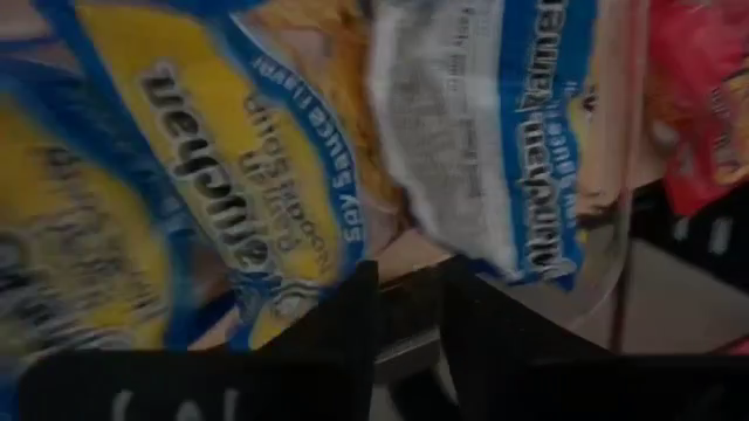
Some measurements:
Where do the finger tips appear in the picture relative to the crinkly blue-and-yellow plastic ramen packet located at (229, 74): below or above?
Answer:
below
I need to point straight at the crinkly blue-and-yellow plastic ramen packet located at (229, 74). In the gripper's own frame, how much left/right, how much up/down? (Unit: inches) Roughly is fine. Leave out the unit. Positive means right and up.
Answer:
[-2, +2]
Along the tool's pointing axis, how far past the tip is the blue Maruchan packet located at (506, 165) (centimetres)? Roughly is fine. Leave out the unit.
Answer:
3
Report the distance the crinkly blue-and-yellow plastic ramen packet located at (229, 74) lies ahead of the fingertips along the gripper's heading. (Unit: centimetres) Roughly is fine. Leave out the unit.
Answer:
4
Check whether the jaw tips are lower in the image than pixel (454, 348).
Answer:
no
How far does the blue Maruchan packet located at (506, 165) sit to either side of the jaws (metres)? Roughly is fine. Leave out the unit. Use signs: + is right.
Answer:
+0.03
